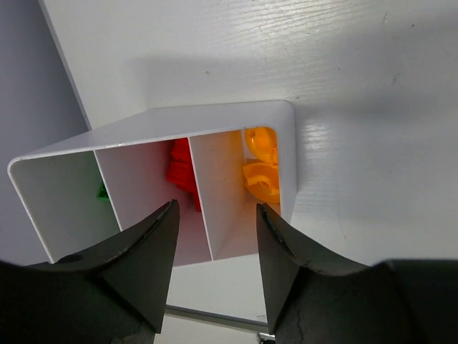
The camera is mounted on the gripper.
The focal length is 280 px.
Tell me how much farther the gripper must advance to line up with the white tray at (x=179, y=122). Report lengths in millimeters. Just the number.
70
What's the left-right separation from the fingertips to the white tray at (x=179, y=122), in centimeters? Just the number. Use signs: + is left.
3
